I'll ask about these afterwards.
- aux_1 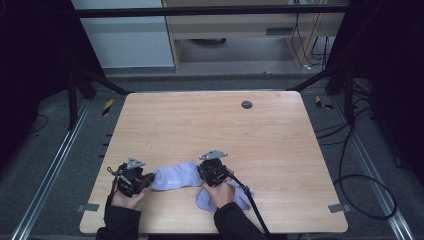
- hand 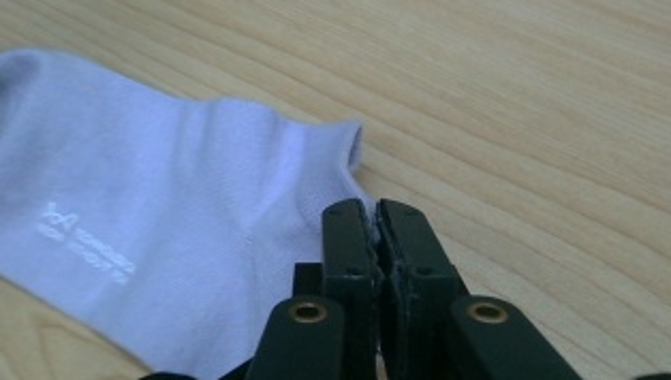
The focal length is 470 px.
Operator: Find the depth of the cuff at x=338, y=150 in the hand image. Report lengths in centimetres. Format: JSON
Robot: {"value_cm": 13.5}
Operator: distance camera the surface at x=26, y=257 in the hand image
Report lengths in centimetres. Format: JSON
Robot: {"value_cm": 15.1}
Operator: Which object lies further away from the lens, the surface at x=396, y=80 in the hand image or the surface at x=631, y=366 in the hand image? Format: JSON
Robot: {"value": "surface at x=396, y=80 in the hand image"}
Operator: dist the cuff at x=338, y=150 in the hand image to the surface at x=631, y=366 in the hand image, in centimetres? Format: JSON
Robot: {"value_cm": 9.3}
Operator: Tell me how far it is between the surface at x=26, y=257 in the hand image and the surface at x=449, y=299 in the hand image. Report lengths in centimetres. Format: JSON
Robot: {"value_cm": 14.3}
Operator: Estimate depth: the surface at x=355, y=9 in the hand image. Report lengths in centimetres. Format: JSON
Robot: {"value_cm": 20.1}
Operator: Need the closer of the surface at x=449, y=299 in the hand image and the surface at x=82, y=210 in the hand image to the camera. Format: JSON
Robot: {"value": "surface at x=449, y=299 in the hand image"}
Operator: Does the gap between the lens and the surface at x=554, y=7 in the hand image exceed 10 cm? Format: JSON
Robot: {"value": true}
